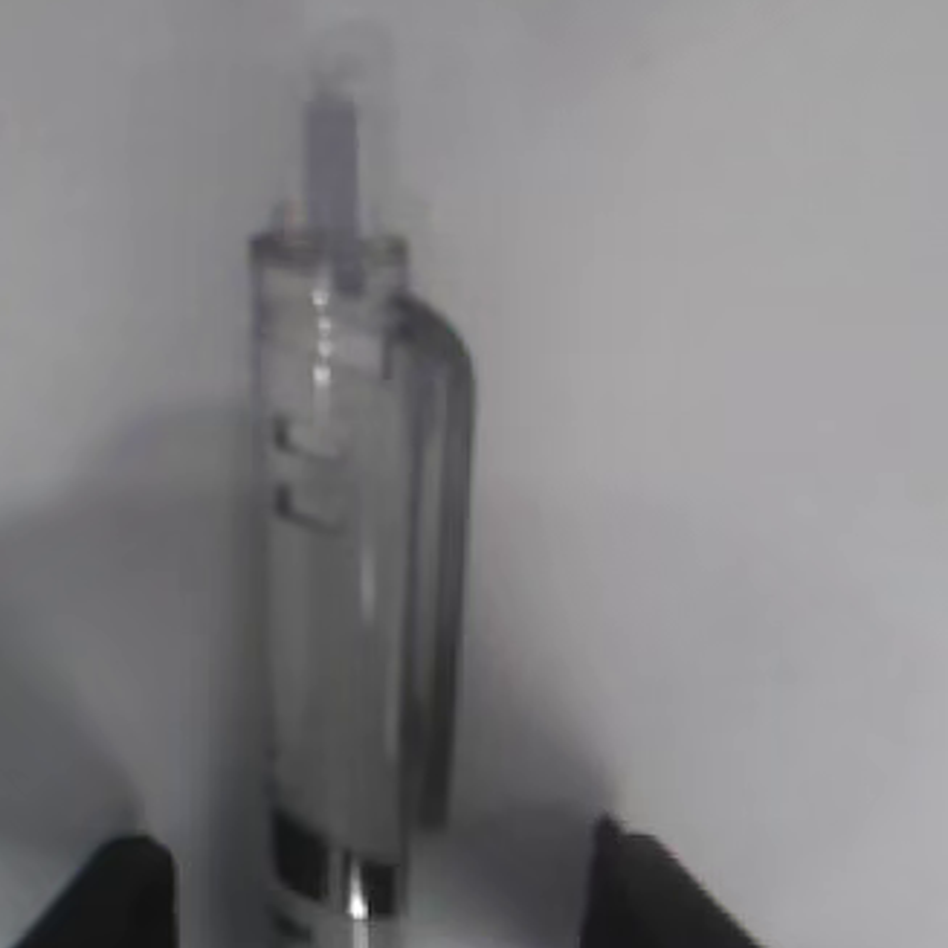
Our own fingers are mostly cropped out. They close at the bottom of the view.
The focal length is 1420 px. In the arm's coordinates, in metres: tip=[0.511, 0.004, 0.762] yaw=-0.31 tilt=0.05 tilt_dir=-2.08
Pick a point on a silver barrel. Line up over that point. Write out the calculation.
Silver barrel: pixel (349, 787)
Where the gripper would land: (383, 937)
Gap right in the image ~ -0.003 m
Gap up in the image ~ 0.018 m
Image right, in the arm's axes = (cos(yaw), sin(yaw)) = (cos(-0.31), sin(-0.31)) = (0.952, -0.305)
Image up, in the arm's axes = (-sin(yaw), cos(yaw)) = (0.305, 0.952)
Move = gap right * image right + gap up * image up = -0.003 * (0.952, -0.305) + 0.018 * (0.305, 0.952) = (0.003, 0.018) m
Target = tip + move = (0.511, 0.004) + (0.003, 0.018) = (0.514, 0.022) m
Distance to move = sqrt(0.003**2 + 0.018**2) = 0.018 m
Lined up before the move (within 0.02 m)? 0.018 < 0.02, so yes
